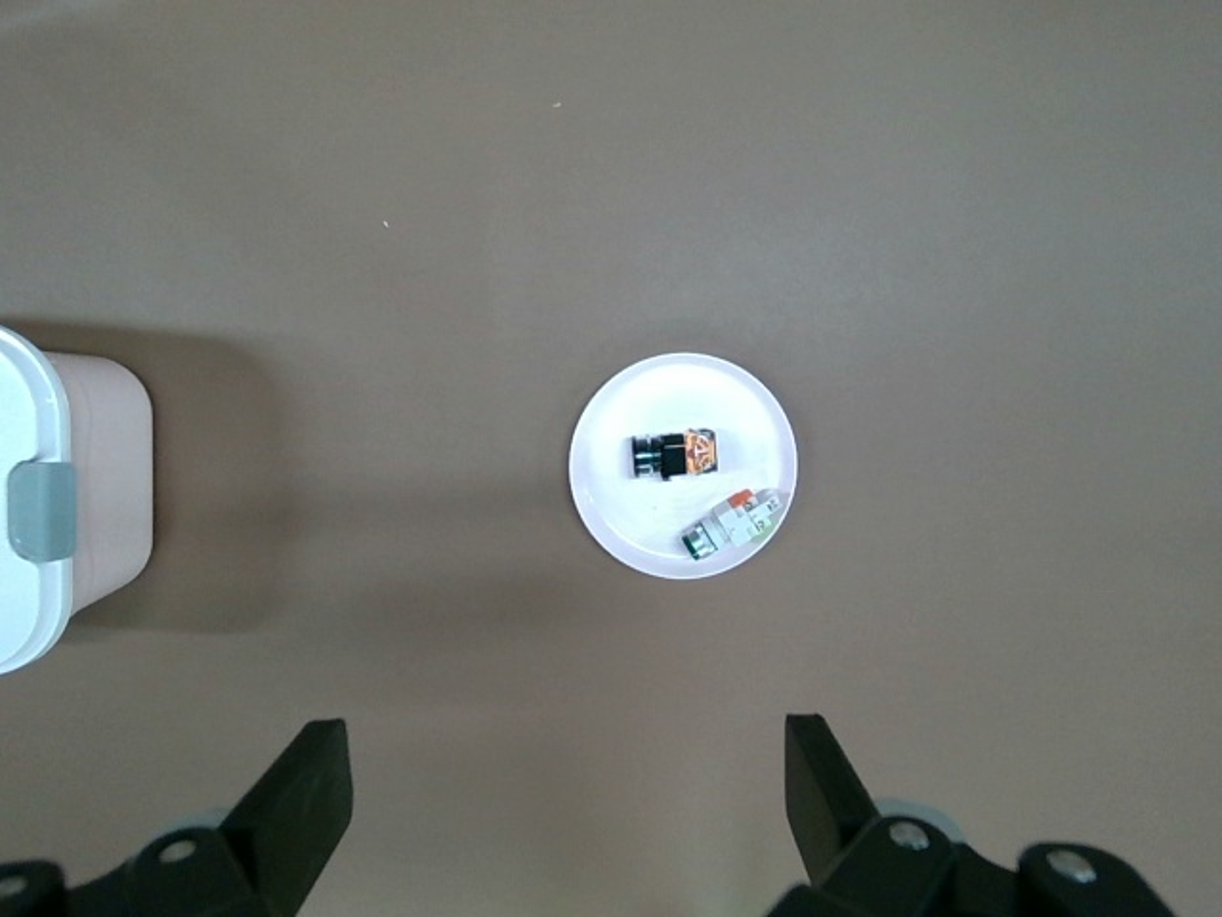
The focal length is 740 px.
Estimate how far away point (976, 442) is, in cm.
61.1
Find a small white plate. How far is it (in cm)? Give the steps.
Location: (673, 392)
Edge pixels: (569, 466), (797, 466)
Size in pixels = 797 - 569 = 228 px
Physical size: about 18.6 cm
Distance from the camera = focal length * physical size / size in pixels = 740 * 18.6 / 228 = 60.4 cm
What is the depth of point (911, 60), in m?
0.577
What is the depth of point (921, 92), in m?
0.580
